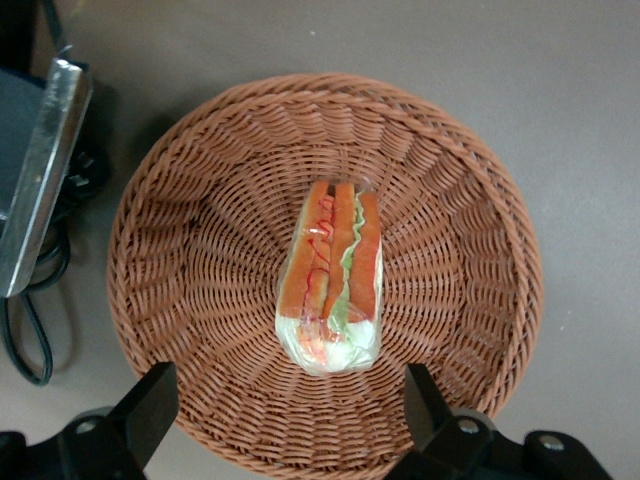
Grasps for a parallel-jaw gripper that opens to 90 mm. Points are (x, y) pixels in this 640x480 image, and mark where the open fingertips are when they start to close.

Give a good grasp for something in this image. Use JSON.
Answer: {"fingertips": [[264, 275], [399, 282]]}

